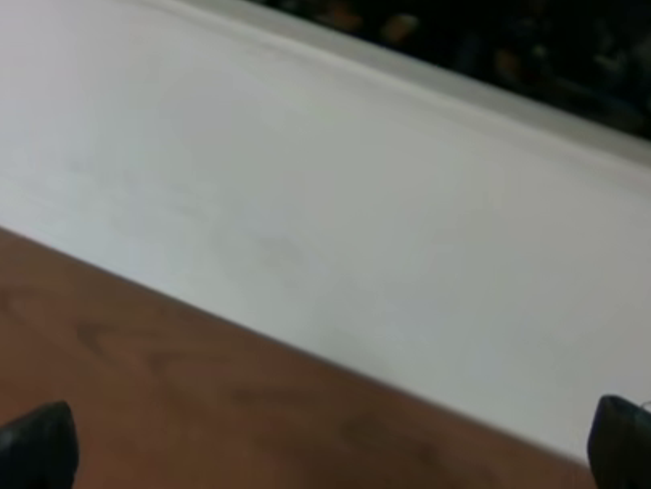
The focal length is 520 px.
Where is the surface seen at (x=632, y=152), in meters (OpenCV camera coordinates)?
(0.294, -0.088, 0.495)

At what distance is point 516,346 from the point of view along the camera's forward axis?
1.993ft

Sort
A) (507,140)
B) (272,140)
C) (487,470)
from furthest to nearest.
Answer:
(487,470) > (272,140) > (507,140)

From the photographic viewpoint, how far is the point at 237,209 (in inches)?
24.07

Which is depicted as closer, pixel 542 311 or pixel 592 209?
pixel 592 209

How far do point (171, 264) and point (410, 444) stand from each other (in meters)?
0.371

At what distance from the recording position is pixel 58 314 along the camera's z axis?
63.0 cm

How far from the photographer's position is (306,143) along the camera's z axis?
0.553 m

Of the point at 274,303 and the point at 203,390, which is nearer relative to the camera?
the point at 203,390

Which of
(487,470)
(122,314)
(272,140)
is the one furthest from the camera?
(122,314)

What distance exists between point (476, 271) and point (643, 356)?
0.693ft

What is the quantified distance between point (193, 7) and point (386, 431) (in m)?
0.508

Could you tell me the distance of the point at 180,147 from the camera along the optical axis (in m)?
0.589

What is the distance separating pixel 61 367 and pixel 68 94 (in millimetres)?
306

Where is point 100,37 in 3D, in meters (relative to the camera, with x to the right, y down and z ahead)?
(-0.237, -0.217, 0.551)

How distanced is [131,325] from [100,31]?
1.108ft

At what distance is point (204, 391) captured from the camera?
593mm

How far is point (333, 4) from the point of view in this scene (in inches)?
20.69

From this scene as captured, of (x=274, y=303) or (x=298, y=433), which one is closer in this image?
(x=298, y=433)

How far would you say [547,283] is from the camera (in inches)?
22.11

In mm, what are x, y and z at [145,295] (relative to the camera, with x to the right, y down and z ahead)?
(-239, 67, 693)

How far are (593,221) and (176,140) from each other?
1.480 ft

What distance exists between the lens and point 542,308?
1.891 ft
